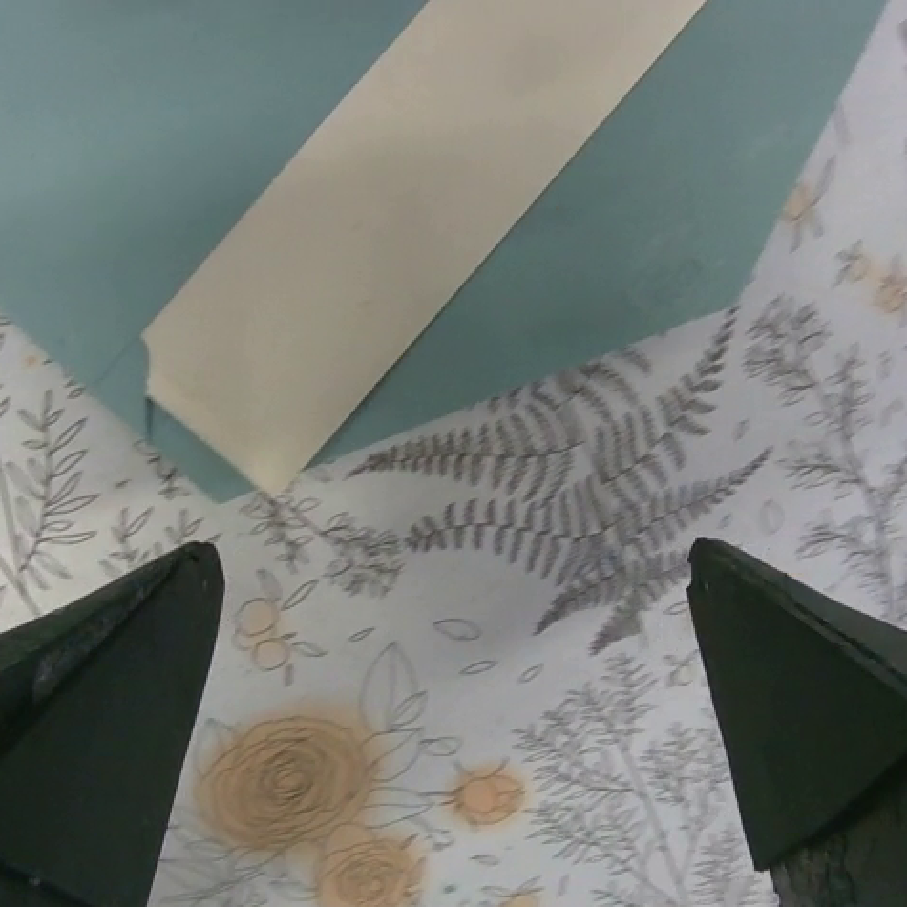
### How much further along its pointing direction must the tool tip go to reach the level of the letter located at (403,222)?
6.5 cm ahead.

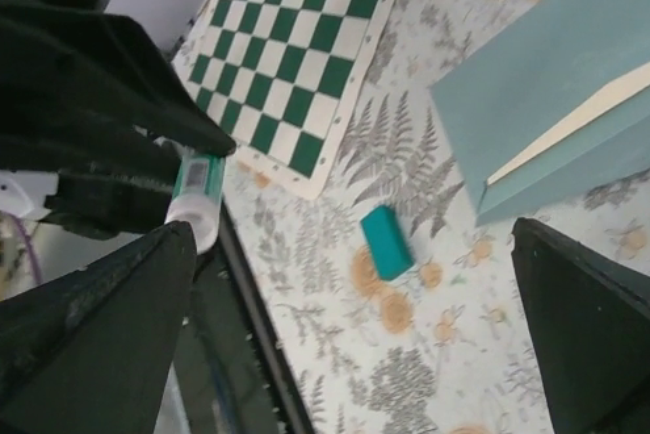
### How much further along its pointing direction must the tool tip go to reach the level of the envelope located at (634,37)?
18.4 cm ahead.

